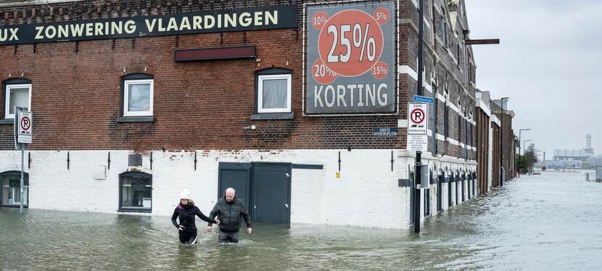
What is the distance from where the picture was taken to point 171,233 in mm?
15781

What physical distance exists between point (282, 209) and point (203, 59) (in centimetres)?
487

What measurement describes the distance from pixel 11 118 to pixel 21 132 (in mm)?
2810

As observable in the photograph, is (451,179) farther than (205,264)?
Yes

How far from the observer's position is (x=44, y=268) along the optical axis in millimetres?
10711

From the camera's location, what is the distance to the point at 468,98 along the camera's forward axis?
119ft

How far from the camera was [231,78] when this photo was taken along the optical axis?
1911cm

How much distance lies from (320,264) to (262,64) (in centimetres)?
847

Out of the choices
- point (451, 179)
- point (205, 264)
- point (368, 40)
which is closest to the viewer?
point (205, 264)

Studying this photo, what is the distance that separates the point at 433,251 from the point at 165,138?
30.6 ft

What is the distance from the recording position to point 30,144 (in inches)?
829

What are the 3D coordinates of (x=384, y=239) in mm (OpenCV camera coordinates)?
(1887, 2357, 15227)

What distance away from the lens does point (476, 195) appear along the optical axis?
126ft

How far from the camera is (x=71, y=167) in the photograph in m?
20.6

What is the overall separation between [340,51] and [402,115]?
7.99ft

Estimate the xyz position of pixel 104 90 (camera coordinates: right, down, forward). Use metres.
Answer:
(-5.97, -1.36, 20.31)

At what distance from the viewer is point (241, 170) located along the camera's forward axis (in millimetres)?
18875

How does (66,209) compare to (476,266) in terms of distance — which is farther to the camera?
(66,209)

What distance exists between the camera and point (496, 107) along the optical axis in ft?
243

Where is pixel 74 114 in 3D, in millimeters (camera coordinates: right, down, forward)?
(-6966, -646, 20594)

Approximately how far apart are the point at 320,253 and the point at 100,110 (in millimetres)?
10211

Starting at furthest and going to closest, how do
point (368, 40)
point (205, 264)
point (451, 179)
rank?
point (451, 179) > point (368, 40) > point (205, 264)

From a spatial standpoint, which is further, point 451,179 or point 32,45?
point 451,179
